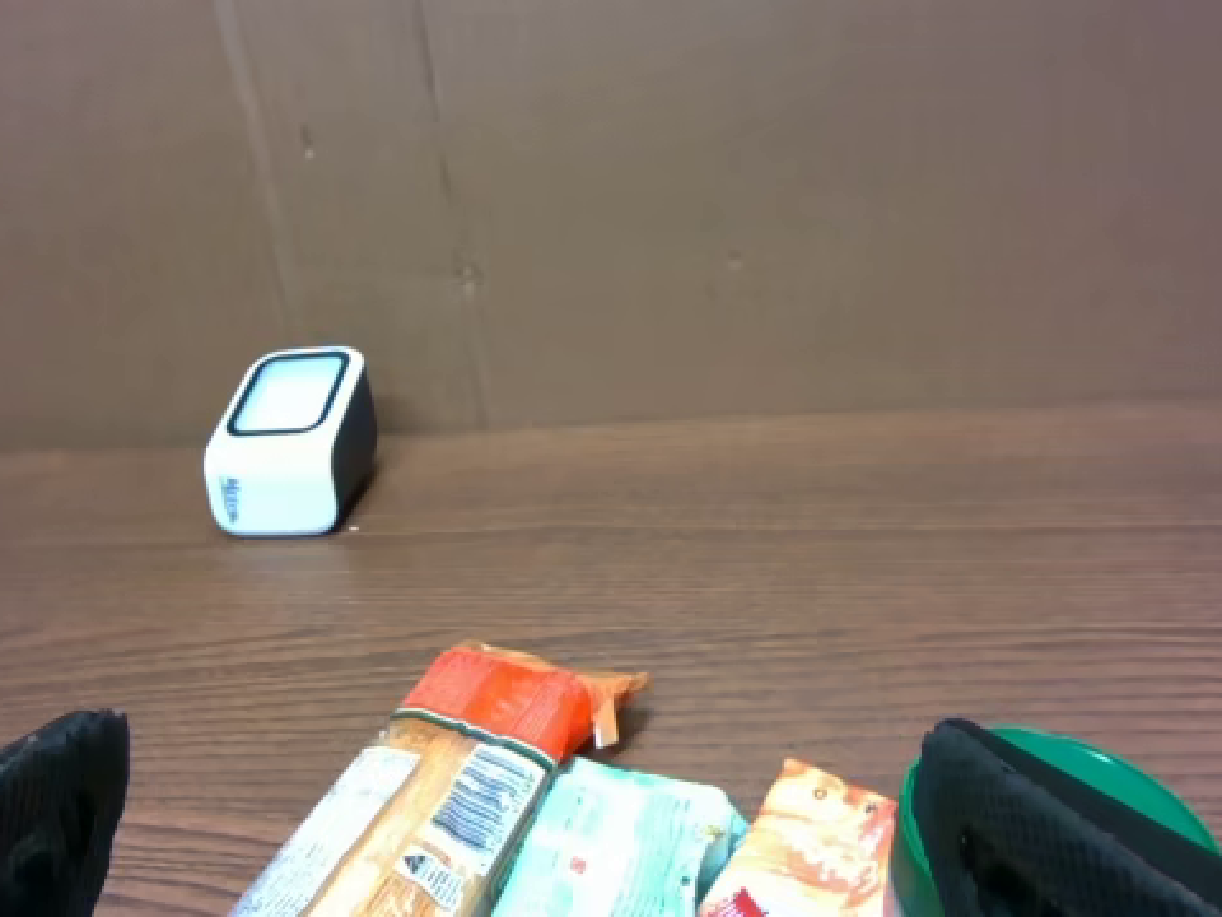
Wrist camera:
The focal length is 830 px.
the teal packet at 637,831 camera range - 273 mm
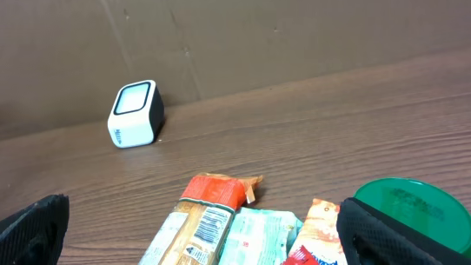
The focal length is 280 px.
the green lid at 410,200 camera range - 188 mm
